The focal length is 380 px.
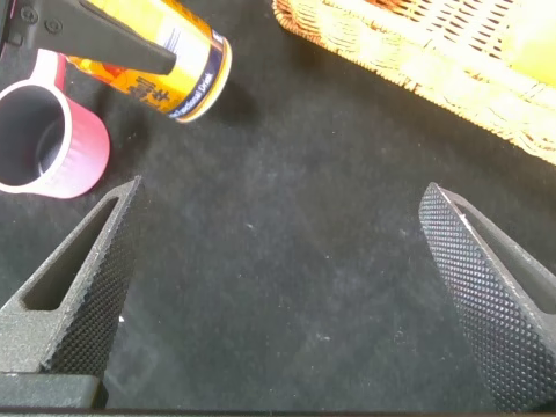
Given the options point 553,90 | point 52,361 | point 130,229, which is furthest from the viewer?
point 553,90

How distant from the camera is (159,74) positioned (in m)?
0.204

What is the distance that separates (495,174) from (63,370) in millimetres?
258

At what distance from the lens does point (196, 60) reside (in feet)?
0.717

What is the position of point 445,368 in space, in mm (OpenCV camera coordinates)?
(106, 102, 242)

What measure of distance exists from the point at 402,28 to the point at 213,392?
0.268 meters

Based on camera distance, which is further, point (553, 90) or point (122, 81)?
point (122, 81)

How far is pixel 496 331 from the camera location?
0.093 meters

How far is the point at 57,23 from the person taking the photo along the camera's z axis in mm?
162

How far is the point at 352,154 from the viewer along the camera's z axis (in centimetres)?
27.0

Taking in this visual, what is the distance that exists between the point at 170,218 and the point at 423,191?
188mm

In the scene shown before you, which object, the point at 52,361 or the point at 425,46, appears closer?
the point at 52,361

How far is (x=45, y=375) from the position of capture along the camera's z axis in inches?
2.60

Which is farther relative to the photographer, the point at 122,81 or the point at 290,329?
the point at 290,329

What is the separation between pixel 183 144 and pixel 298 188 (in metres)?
0.101

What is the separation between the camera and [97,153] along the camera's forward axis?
29.9 centimetres

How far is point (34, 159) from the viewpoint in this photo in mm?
325

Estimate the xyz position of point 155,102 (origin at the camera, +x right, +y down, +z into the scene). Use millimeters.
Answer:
(-74, -64, 224)

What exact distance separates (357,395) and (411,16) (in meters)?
0.264

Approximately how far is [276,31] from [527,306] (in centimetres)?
26.8

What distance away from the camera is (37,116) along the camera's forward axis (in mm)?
310

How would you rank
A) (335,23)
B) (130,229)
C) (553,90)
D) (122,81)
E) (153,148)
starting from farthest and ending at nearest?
(153,148) → (335,23) → (122,81) → (553,90) → (130,229)

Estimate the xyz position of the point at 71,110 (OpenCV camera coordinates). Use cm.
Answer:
(-15.5, -7.4, 27.3)
